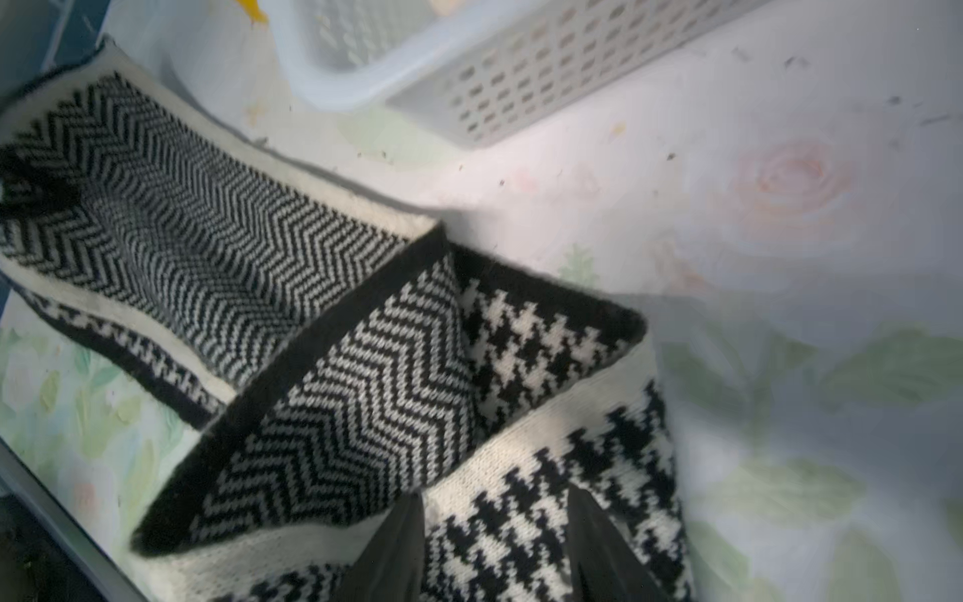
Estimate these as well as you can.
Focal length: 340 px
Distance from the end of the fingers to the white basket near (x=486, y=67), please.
My estimate: 152 millimetres.

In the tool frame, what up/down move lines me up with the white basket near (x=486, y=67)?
Move the gripper 109 millimetres up.

